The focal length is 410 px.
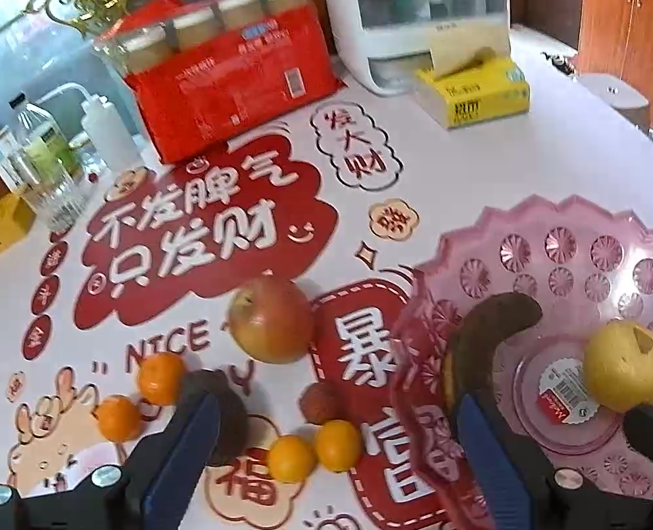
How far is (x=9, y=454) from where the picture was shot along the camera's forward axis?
11.82 inches

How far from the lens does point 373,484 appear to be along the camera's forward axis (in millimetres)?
247

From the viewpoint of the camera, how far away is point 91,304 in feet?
1.343

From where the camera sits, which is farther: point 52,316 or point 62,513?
point 52,316

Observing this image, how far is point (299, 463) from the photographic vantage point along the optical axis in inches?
9.57

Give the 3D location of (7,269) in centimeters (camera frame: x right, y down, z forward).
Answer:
(-51.4, -0.3, 50.4)

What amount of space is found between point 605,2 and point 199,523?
2.360m

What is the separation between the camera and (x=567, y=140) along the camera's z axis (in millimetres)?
438

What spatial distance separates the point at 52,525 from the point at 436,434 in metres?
0.203

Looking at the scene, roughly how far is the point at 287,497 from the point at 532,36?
10.619ft

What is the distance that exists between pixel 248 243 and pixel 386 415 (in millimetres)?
229

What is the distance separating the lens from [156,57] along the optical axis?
439 mm

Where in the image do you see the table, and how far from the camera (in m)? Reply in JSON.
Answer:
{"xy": [565, 162], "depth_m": 0.412}

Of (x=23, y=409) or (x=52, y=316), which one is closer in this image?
(x=23, y=409)

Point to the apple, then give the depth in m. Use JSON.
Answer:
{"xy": [269, 319], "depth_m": 0.290}

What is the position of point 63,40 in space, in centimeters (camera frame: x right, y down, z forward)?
(-45.6, -40.1, 51.3)

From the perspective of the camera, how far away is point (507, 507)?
73 millimetres

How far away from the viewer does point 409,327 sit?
0.248 metres

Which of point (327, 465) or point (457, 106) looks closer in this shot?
point (327, 465)
